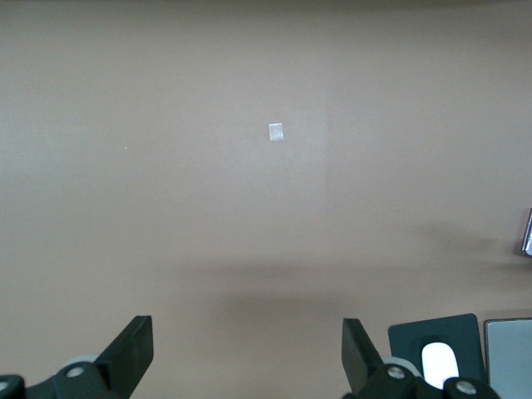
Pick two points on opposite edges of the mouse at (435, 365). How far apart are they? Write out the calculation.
Physical size ≈ 5.8 cm
Edge pixels: (423, 367), (456, 363)
Apparent size = sqrt((456 - 423)^2 + (367 - 363)^2) = 33 px
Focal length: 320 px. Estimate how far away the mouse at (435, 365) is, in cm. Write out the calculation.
Distance from the camera = focal length * physical size / apparent size = 320 * 5.8 / 33 = 56.2 cm
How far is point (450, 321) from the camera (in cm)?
58.0
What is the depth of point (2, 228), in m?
0.609
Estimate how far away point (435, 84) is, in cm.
56.5
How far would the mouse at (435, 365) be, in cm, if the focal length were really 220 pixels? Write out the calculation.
Distance from the camera = focal length * physical size / apparent size = 220 * 5.8 / 33 = 38.7 cm
